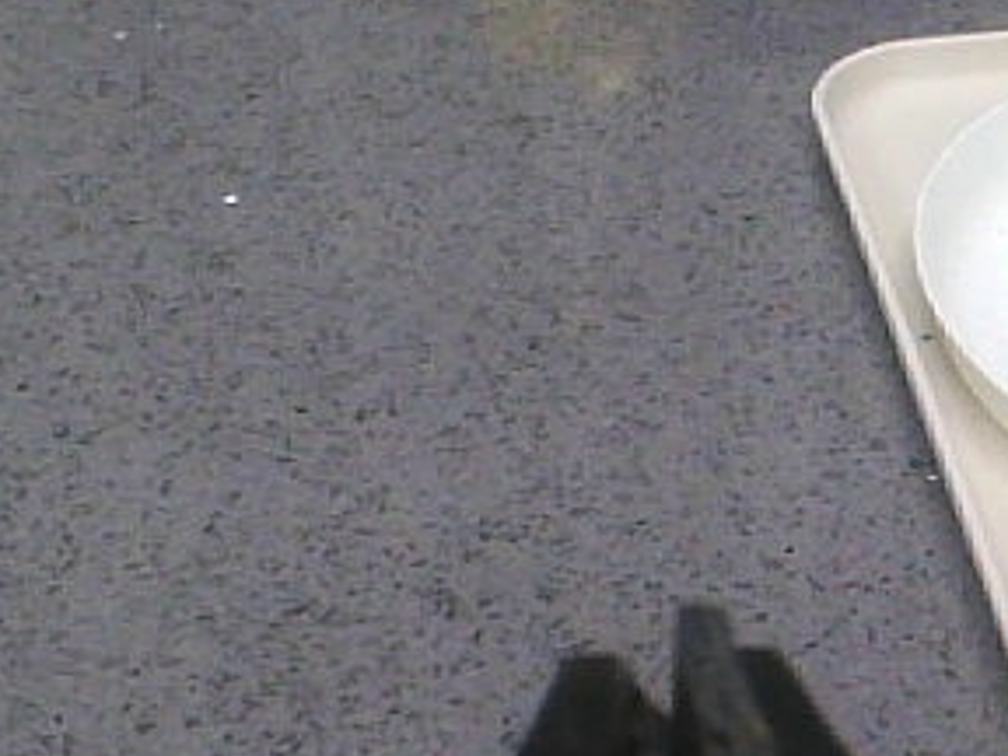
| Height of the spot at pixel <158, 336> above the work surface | 0.0 cm. |
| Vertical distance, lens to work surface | 24.6 cm. |
